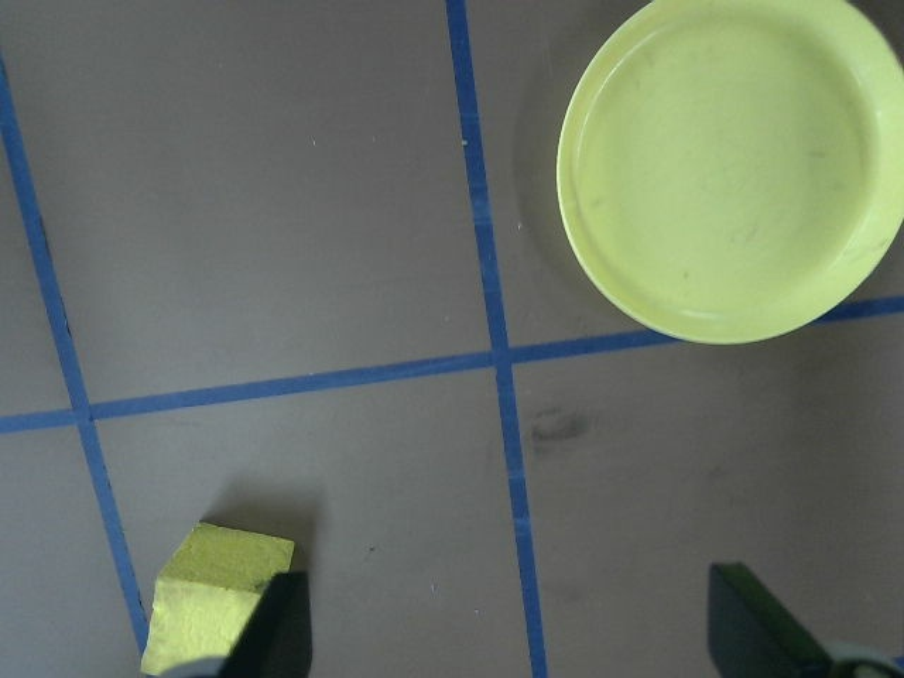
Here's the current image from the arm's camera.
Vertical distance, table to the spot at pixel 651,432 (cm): 0
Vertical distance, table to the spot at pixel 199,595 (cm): 6
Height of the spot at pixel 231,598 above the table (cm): 6
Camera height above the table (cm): 36
